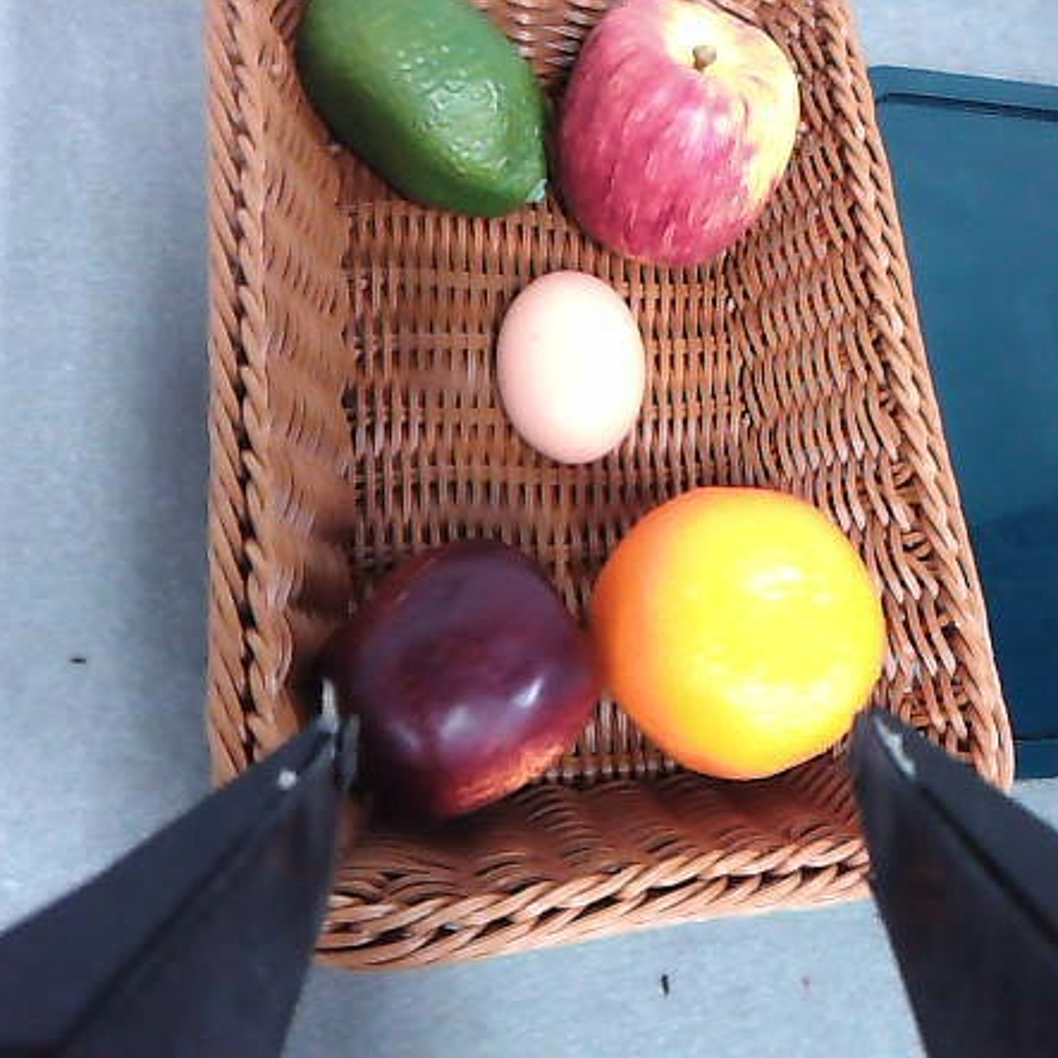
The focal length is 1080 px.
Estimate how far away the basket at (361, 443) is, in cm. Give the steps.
True size: about 19.6 cm
Edges: (211, 347), (920, 347)
Size in pixels = 920 - 211 = 709 px
Distance from the camera = focal length * true size / size in pixels = 1080 * 19.6 / 709 = 29.9 cm
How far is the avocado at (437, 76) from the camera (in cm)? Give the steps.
True size: about 5.4 cm
Edges: (366, 159), (488, 18)
Size in pixels = sqrt((488 - 366)^2 + (159 - 18)^2) = 186 px
Distance from the camera = focal length * true size / size in pixels = 1080 * 5.4 / 186 = 31.4 cm
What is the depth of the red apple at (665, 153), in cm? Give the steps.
True size: about 7.6 cm
Edges: (627, 254), (720, 11)
Size in pixels = sqrt((720 - 627)^2 + (254 - 11)^2) = 260 px
Distance from the camera = focal length * true size / size in pixels = 1080 * 7.6 / 260 = 31.6 cm
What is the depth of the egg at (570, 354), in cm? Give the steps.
True size: about 5.5 cm
Edges: (570, 273), (570, 462)
Size in pixels = 462 - 273 = 189 px
Distance from the camera = focal length * true size / size in pixels = 1080 * 5.5 / 189 = 31.4 cm
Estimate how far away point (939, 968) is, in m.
0.10
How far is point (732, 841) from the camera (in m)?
0.27
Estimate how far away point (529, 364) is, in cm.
30.7
